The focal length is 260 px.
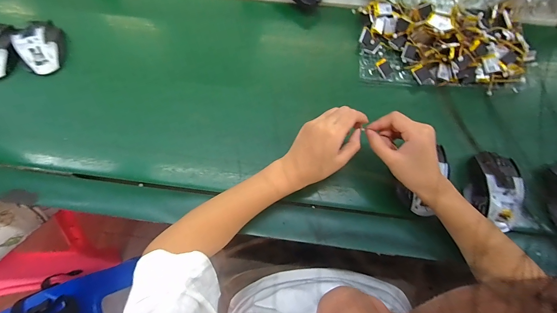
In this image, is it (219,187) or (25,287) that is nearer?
(219,187)

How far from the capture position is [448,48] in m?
0.439

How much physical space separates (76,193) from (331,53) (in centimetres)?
48.0

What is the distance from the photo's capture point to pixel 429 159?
1.014 ft

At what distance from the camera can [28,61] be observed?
475mm

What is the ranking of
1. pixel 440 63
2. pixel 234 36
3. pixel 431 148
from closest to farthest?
pixel 431 148 < pixel 440 63 < pixel 234 36

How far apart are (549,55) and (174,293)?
75.5cm

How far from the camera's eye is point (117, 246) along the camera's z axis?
1111 millimetres

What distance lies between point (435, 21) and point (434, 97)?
12.4 centimetres

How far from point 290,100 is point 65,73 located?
446 mm

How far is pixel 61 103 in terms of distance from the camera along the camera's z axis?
498mm

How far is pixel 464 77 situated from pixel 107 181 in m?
0.617

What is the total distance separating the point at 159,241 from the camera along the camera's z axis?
0.353 metres

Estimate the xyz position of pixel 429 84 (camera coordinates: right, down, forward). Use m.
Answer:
(0.262, -0.125, 0.456)

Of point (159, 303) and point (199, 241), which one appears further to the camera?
point (199, 241)

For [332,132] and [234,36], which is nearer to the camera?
[332,132]

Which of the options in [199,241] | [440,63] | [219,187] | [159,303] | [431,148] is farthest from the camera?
[440,63]

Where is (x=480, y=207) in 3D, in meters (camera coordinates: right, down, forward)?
(0.292, 0.073, 0.379)

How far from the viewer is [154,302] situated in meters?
0.279

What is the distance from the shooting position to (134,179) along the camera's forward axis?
0.422 metres

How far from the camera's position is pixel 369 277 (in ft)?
1.732

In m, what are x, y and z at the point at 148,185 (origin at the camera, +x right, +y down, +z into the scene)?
(-0.206, 0.047, 0.416)

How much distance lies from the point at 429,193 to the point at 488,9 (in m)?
0.387
